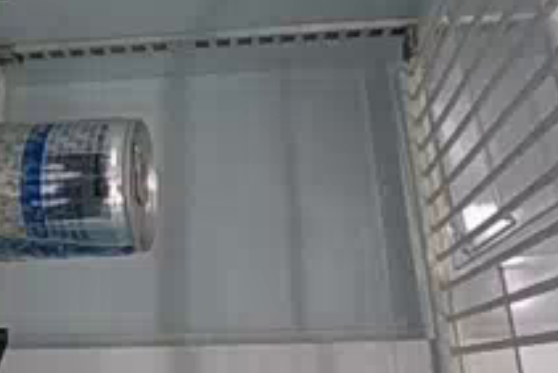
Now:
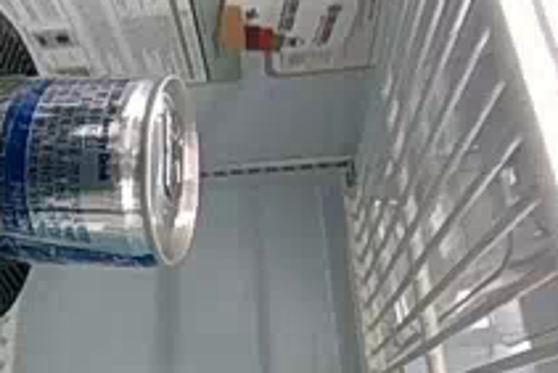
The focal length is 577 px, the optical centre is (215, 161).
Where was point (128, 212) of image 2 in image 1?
moved
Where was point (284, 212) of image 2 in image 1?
[320, 98]
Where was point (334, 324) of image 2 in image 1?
[383, 228]
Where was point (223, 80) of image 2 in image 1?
out of view
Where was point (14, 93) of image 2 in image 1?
moved
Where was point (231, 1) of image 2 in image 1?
out of view
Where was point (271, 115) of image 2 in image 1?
out of view
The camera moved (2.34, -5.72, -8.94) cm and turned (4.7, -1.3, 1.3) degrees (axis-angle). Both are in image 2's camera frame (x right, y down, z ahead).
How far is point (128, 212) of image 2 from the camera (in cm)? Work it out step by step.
Same point in image 1: it moved, so can't triangulate
Estimated depth ≈ 14.2 cm
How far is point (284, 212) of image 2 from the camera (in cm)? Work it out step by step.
Same point in image 1: (320, 98)
Lens distortion: small
Corrected for the turn = (320, 98) rotated by (-4.7, 1.3, -1.3) degrees = (332, 143)
Disparity in y = 143 - 212 = -69 px
Pixels from centre = 143 - 161 = -18 px
Depth = (focal length * move down - pixels from centre * move ahead) / disparity = (577 * (-5.72) - (-18) * (-8.94)) / (-69) = (-3300.44 - 160.92) / (-69) = -3461.36 / (-69) = 50.2 cm
